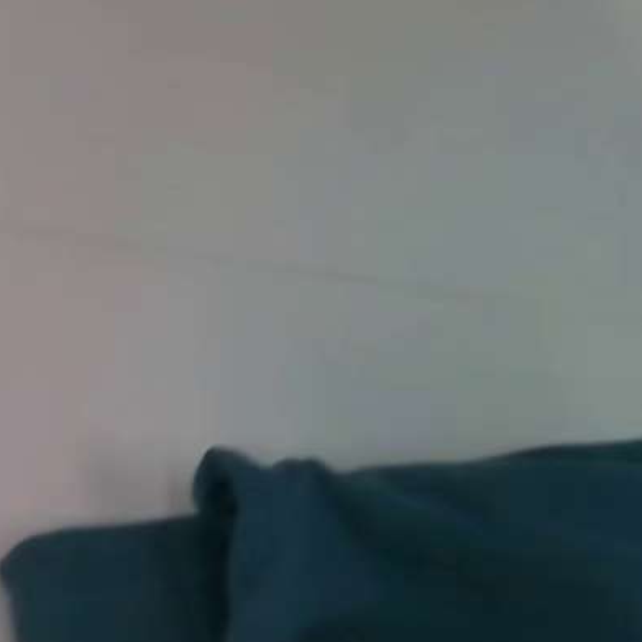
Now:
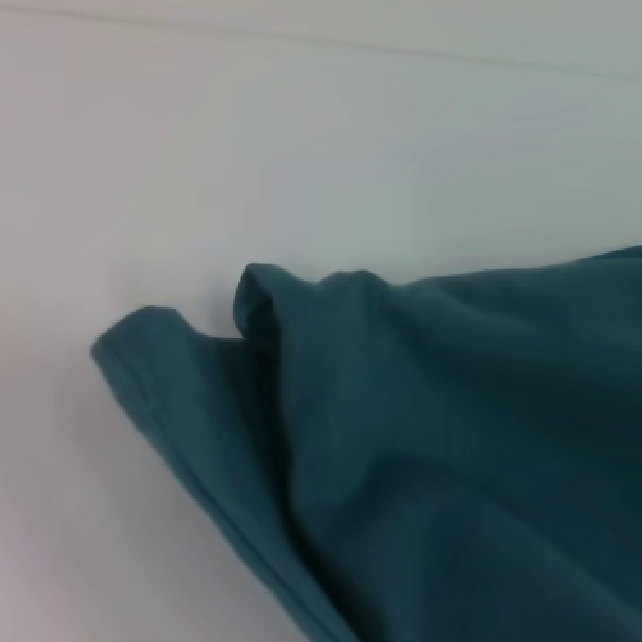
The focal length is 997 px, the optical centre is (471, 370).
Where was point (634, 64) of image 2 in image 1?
[546, 301]
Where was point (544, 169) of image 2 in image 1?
[469, 391]
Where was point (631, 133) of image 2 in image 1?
[544, 361]
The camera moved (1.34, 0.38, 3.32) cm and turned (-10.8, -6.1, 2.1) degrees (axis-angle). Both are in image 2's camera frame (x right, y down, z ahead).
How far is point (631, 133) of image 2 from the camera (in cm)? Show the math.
Same point in image 1: (544, 361)
Lens distortion: small
With the camera's turn undone = (544, 361) rotated by (10.8, 6.1, -2.1) degrees = (651, 164)
Disparity in y = 164 - 133 = 31 px
Pixels from centre = 164 - 370 = -206 px
Depth = (focal length · move down - pixels from centre · move ahead) / disparity = (997 · 0.38 - (-206) · 3.32) / 31 = (378.86 - (-683.92)) / 31 = 1062.78 / 31 = 34.3 cm
